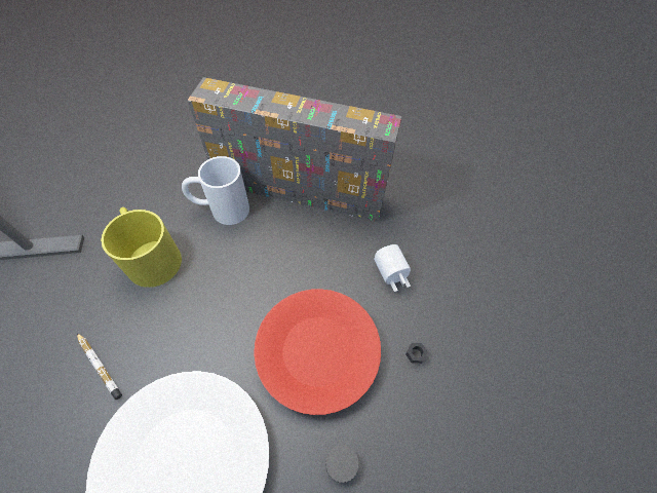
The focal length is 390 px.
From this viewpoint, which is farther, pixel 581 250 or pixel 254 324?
pixel 581 250

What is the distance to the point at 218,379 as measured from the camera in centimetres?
52.9

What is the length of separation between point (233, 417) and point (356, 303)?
22.9 cm

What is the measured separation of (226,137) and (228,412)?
0.40 meters

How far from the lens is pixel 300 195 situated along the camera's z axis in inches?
27.12

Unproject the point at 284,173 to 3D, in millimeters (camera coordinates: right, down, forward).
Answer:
(-72, -121, 649)

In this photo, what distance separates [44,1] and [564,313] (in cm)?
141.5

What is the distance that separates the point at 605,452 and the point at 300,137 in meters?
0.59

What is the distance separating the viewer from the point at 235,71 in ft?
2.97

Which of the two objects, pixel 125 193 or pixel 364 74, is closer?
pixel 125 193

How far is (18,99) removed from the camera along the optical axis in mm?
840

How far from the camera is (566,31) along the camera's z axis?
102.4cm

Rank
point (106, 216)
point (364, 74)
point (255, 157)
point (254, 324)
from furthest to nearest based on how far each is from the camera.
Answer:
point (364, 74)
point (106, 216)
point (255, 157)
point (254, 324)

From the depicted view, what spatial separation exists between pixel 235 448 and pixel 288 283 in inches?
9.48

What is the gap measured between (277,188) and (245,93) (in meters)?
0.17

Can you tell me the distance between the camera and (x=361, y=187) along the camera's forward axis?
0.63 m

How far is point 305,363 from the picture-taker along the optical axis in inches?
22.02

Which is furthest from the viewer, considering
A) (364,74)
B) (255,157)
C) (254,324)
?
(364,74)

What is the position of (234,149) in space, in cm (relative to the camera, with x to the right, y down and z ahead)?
(-15.1, -15.6, 63.2)

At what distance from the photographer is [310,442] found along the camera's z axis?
51.0 cm

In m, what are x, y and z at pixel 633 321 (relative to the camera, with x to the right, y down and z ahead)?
(0.472, 0.117, 0.607)

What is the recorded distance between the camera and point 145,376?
21.60 inches

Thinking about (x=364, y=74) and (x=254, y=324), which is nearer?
(x=254, y=324)
